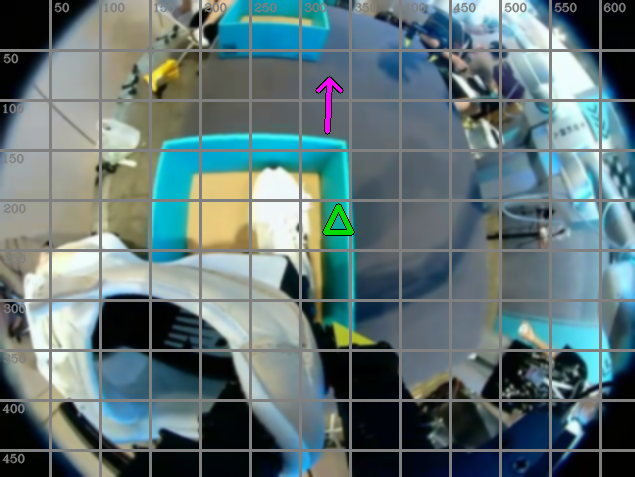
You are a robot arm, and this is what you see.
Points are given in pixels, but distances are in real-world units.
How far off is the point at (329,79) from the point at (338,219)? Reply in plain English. 457 millimetres
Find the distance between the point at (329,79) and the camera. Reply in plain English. That's 475 millimetres.
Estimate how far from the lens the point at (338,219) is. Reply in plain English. 343 millimetres or so.
